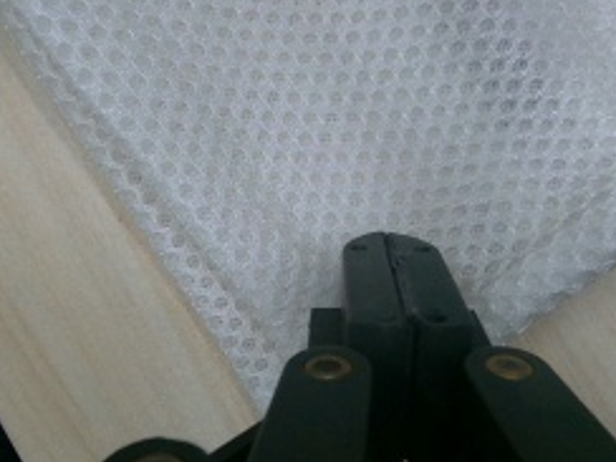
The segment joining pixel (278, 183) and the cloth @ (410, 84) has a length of 35mm.
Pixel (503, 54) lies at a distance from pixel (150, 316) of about 93mm.
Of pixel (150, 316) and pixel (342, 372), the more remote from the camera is pixel (150, 316).
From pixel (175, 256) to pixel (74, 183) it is 28mm.
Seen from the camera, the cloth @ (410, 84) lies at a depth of 116mm.
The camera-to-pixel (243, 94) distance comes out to 118mm.
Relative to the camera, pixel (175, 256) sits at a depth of 117mm.
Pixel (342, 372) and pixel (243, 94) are 74mm apart.
